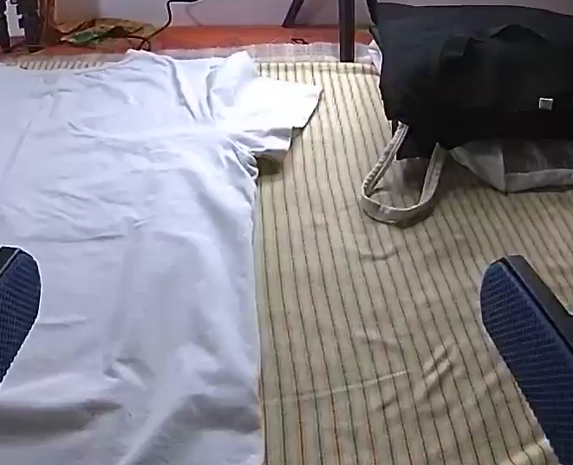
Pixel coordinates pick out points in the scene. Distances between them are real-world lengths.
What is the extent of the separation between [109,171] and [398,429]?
0.990ft

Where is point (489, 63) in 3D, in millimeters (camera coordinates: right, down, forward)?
(181, -141, 429)

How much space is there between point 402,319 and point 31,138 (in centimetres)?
36.9

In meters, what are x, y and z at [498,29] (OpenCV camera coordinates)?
(0.209, -0.187, 0.461)

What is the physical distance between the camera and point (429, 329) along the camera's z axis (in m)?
0.329

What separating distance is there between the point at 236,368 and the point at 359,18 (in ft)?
1.801

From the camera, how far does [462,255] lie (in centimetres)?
37.3

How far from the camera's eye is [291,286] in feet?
1.169

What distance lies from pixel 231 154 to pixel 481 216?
0.212 metres

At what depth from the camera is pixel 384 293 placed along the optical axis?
35.0 cm

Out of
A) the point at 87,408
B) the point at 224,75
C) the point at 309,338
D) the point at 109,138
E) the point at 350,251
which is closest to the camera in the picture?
the point at 87,408

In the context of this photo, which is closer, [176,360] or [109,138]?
[176,360]

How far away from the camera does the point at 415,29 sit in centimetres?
47.9

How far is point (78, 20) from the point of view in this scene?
0.654 m

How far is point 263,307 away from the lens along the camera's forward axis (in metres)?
0.343

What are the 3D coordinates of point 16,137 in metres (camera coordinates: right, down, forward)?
(-0.260, -0.083, 0.465)

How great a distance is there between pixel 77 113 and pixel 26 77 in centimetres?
12.9

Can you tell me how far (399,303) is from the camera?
34.5 cm

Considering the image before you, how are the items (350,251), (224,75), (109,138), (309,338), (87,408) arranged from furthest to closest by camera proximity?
1. (224,75)
2. (109,138)
3. (350,251)
4. (309,338)
5. (87,408)

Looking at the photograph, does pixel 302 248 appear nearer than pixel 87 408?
No

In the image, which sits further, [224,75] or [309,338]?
[224,75]

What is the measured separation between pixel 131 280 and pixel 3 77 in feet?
1.262

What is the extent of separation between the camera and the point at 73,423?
10.37 inches
